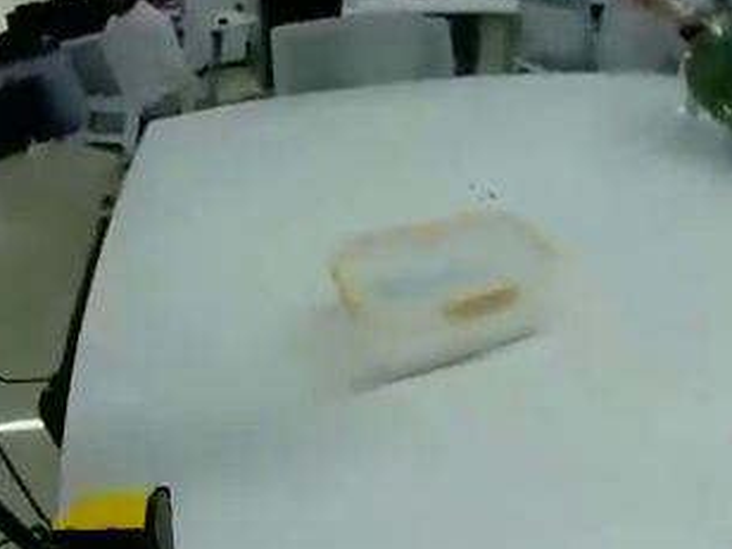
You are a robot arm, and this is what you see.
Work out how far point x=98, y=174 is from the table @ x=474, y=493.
~324.3 cm.
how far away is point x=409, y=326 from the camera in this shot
~38.5 cm.
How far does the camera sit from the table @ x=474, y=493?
~30.4 cm.
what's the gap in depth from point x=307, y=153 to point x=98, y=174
~209.6 cm.
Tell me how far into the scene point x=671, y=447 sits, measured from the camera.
~30.4 cm.
